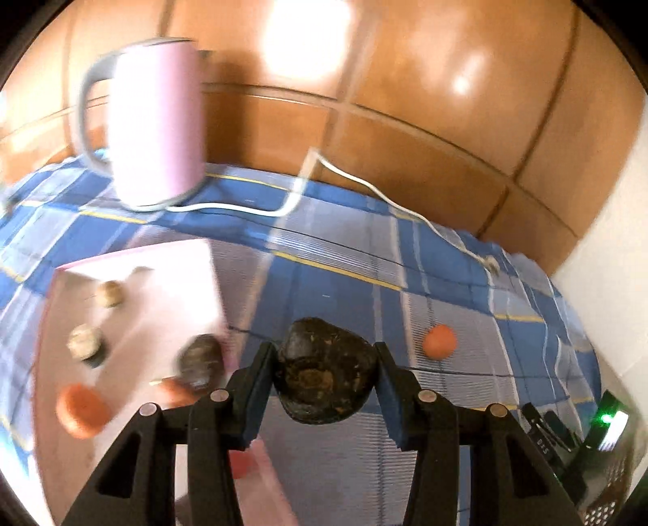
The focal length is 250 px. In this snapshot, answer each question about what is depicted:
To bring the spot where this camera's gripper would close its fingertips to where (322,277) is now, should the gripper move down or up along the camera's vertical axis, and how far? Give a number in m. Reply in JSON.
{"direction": "up", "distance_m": 0.040}

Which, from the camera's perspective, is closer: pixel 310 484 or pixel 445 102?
pixel 310 484

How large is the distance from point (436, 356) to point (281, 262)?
0.196 meters

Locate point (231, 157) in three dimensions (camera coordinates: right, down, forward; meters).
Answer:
(-0.175, -0.240, 0.415)

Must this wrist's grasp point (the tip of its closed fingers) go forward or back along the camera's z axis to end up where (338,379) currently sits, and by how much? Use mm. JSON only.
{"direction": "back", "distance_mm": 34}

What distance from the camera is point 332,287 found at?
27.3cm

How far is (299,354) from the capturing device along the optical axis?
0.100 meters

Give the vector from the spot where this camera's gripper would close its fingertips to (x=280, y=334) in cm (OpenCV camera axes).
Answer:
(-3.7, 1.2, 8.7)

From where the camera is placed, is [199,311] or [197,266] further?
[197,266]

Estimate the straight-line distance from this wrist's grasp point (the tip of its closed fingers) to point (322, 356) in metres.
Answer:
0.032

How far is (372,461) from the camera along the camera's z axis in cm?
15.7

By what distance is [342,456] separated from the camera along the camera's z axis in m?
0.156

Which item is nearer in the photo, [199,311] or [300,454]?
[300,454]

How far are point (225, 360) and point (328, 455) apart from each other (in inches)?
4.12

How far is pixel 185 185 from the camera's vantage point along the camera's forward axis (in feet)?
0.957

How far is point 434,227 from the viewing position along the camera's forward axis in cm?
44.9

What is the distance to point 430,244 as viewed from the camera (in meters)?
0.371

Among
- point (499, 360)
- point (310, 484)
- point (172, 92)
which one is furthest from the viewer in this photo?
point (499, 360)

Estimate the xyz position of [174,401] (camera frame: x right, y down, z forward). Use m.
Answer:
(-0.100, 0.081, 0.133)

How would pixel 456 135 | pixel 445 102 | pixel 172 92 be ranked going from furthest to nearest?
pixel 456 135, pixel 445 102, pixel 172 92

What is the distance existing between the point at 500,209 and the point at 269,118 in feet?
1.675

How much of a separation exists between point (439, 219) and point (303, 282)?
1.203 feet

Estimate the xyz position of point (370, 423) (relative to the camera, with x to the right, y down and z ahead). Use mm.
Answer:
(40, 118, 181)

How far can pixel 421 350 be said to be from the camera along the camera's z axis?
0.816 feet

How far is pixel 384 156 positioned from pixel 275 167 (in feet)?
0.667

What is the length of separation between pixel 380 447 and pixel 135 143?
413 millimetres

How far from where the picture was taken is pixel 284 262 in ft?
0.906
